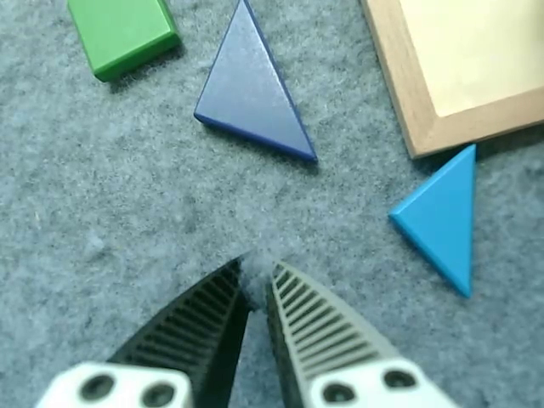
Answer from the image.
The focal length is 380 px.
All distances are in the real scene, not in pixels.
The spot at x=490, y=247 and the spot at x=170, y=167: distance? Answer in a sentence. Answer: In the real scene, the spot at x=490, y=247 and the spot at x=170, y=167 are separated by 11.3 cm, point to point.
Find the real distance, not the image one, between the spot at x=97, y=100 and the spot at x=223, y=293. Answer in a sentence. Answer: The spot at x=97, y=100 and the spot at x=223, y=293 sit about 9.5 cm from each other.
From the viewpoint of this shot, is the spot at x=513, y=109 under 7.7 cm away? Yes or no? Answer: No
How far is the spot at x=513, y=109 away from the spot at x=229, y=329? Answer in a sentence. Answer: The estimated distance from the spot at x=229, y=329 to the spot at x=513, y=109 is 10.6 cm.
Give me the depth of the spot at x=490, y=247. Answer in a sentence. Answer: The spot at x=490, y=247 lies at roughly 12.2 cm from the camera.
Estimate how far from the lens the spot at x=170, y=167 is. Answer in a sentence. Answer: The spot at x=170, y=167 lies at roughly 14.3 cm from the camera.
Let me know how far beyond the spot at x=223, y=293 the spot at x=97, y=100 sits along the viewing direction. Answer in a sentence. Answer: How much farther the spot at x=97, y=100 is than the spot at x=223, y=293 from the camera: 4.2 cm.
